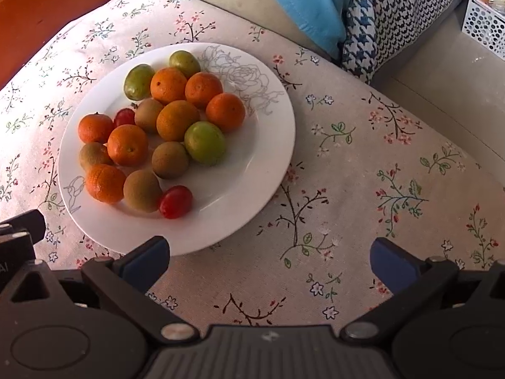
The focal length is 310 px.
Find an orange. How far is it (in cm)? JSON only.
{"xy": [225, 110], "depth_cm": 22.8}
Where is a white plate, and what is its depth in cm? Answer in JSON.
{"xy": [230, 191], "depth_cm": 21.9}
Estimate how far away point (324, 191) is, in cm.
22.4
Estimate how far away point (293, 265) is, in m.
0.203
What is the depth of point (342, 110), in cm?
25.8
